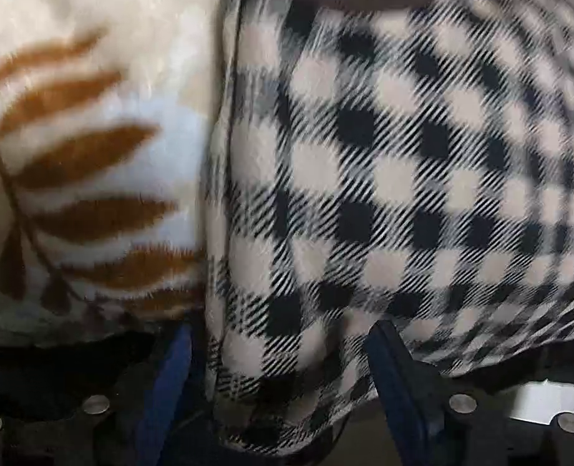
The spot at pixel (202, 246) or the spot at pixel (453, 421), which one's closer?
The spot at pixel (453, 421).

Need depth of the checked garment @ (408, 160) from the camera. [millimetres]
Roughly 111 mm.

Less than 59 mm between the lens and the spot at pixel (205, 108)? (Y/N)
N.

